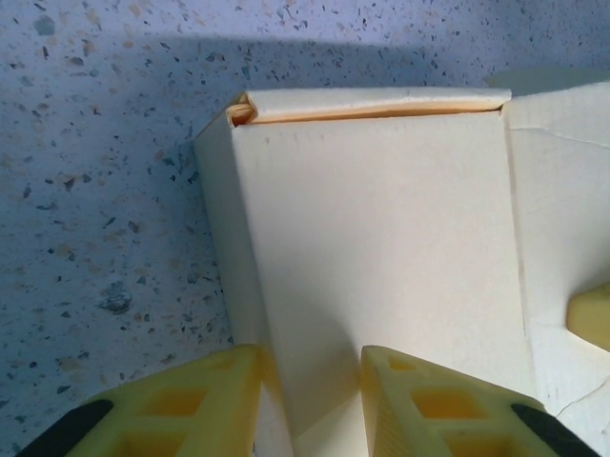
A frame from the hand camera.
The straight-line distance between the surface at x=372, y=89 and the surface at x=332, y=427 is 8.5 cm.
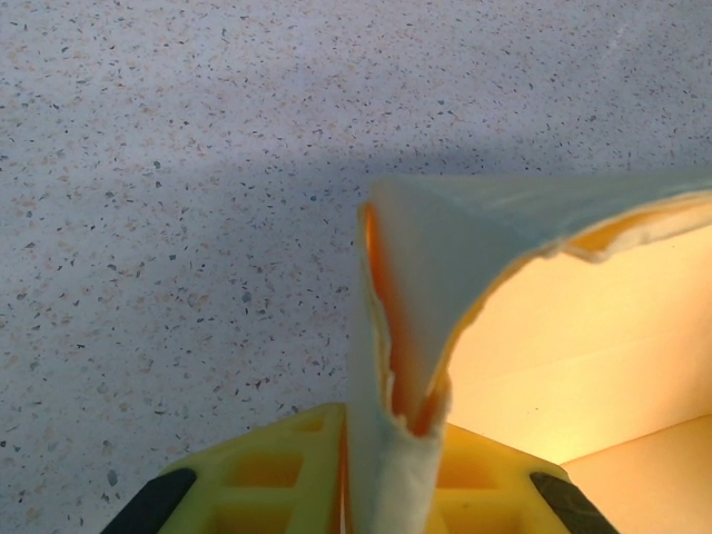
The straight-line distance between the surface at x=124, y=278 and the surface at x=339, y=205 is 10.8 cm.
